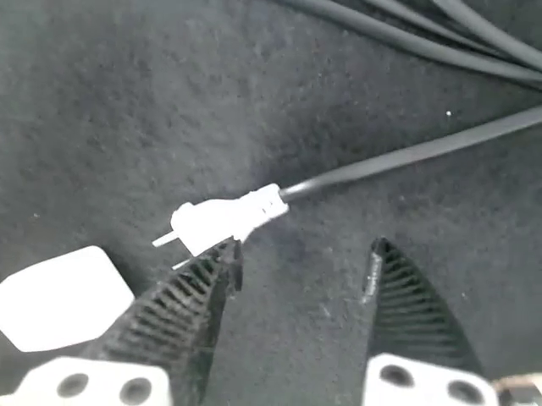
the white two-prong plug @ (221,221) depth from viewpoint: 0.13m
camera-to-spot at (190,91) distance: 0.12m
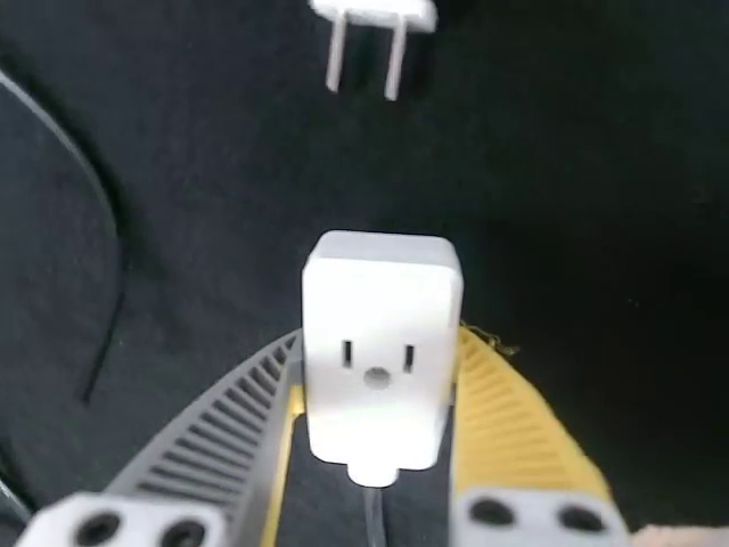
the spot at (554,339) depth from viewpoint: 0.13m
camera-to-outlet socket @ (383,302) distance: 0.10m
